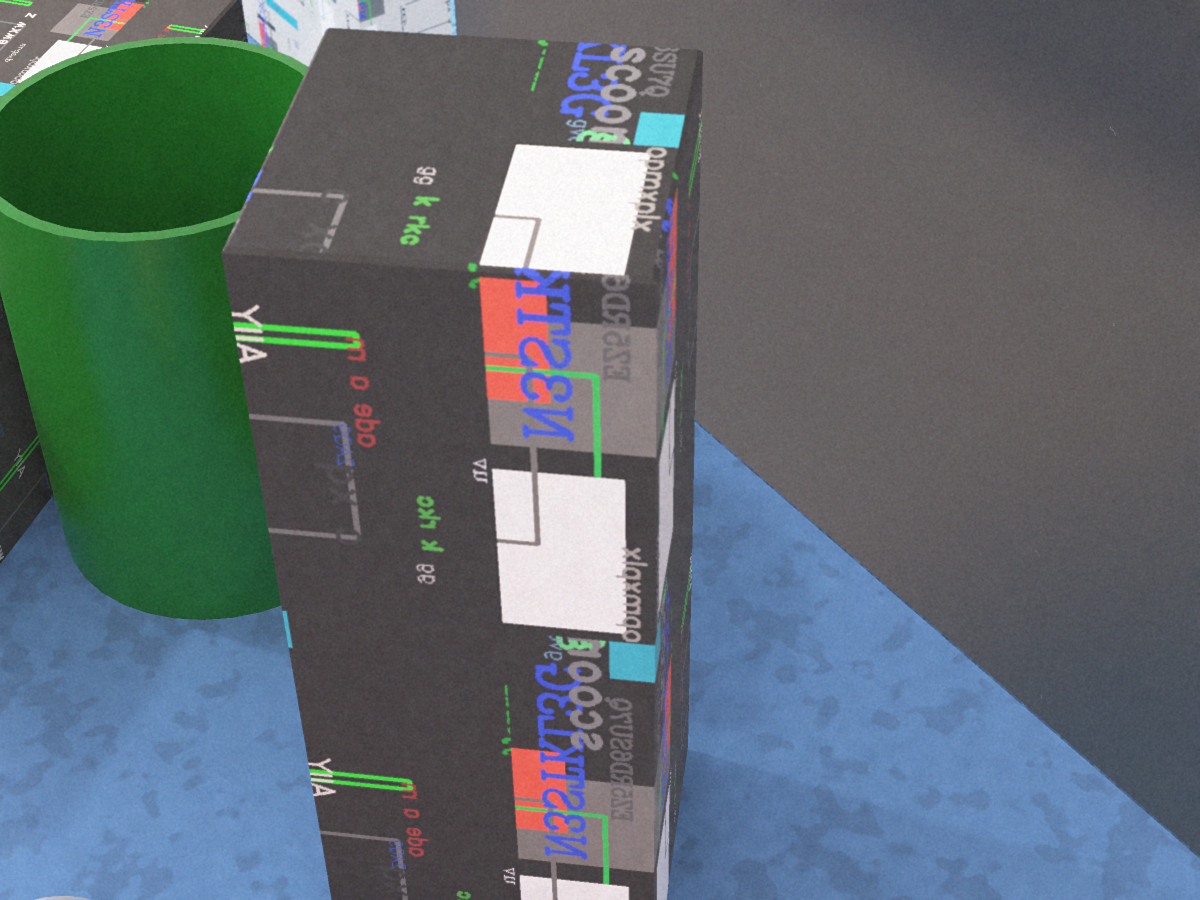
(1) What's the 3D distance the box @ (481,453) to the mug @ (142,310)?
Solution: 14.1 centimeters.
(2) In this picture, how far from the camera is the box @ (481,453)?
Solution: 32.9 centimeters.
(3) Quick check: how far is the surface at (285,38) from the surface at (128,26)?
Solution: 173.1 centimeters.
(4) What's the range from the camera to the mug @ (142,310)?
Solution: 44.1 centimeters.
